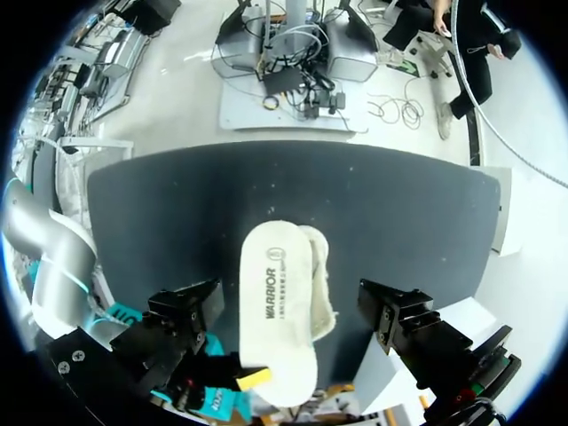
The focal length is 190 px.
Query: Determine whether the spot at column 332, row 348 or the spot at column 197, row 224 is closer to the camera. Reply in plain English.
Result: Out of the spot at column 332, row 348 and the spot at column 197, row 224, closest to the camera is the spot at column 197, row 224.
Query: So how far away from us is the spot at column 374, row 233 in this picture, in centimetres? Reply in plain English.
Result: The distance between the lens and the spot at column 374, row 233 is 30 cm.
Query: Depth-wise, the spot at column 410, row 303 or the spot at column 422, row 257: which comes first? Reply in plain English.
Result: In the comparison between the spot at column 410, row 303 and the spot at column 422, row 257, the closer to the camera is the spot at column 410, row 303.
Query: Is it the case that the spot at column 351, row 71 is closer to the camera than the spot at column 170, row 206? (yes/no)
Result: No.
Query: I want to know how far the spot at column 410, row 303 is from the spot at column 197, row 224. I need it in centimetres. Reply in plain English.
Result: The spot at column 197, row 224 lies at a distance from the spot at column 410, row 303 of about 32 cm.
